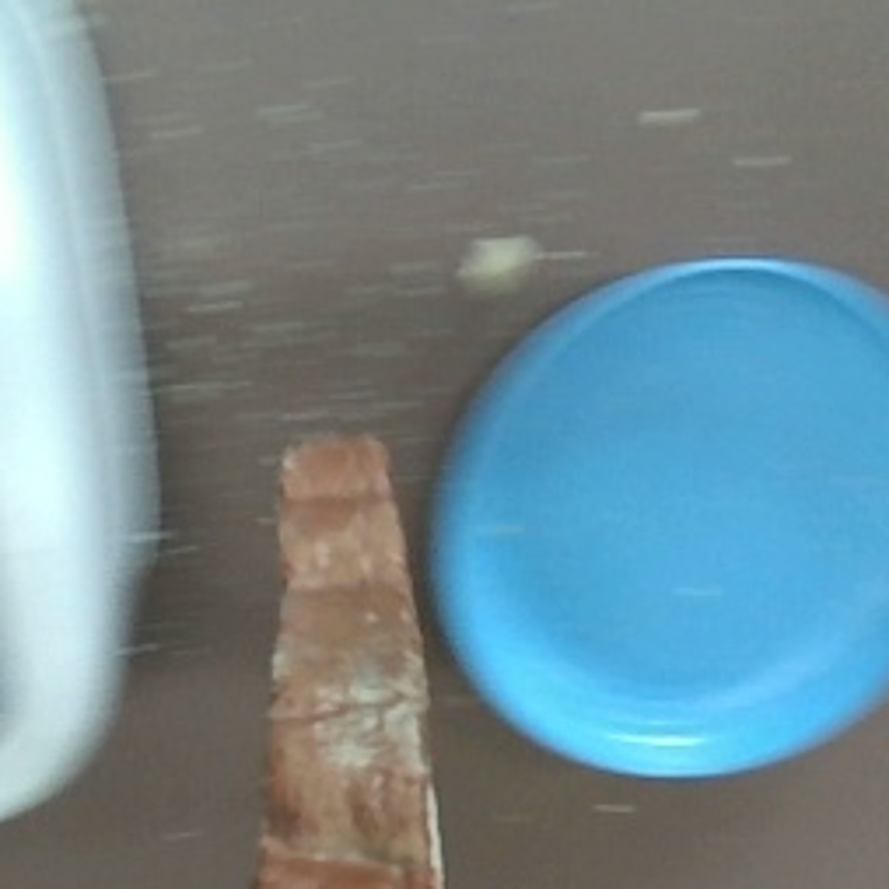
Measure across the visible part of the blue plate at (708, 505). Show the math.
Actual size ≈ 19.5 cm
Edge pixels: (708, 264), (708, 775)
Apparent size = 775 − 264 = 511 px
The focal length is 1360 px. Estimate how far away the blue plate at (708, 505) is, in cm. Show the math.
Depth = focal length × actual size ÷ apparent size = 1360 × 19.5 ÷ 511 = 51.9 cm
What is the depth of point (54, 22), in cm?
41.4
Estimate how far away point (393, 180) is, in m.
0.45
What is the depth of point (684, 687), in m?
0.54
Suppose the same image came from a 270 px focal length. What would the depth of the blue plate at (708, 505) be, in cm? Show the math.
Depth = focal length × actual size ÷ apparent size = 270 × 19.5 ÷ 511 = 10.3 cm
